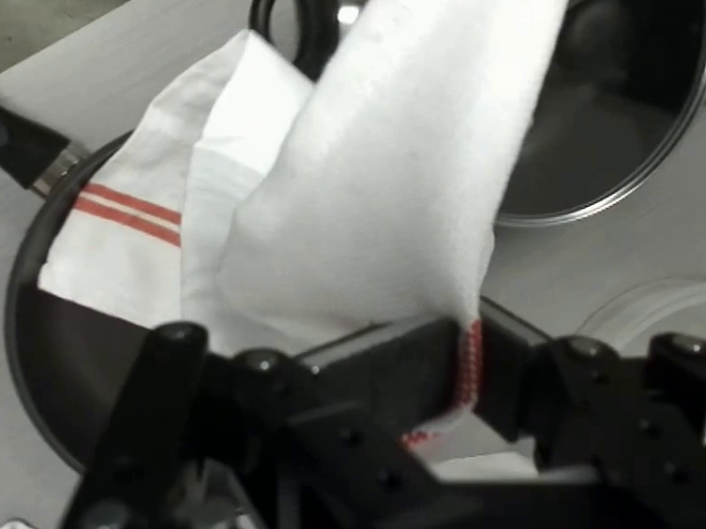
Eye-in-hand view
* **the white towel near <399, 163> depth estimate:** 0.151 m
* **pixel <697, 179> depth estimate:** 0.621 m
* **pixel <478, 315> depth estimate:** 0.147 m
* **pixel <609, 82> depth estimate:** 0.542 m
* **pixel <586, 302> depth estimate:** 0.629 m
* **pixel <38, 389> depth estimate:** 0.476 m
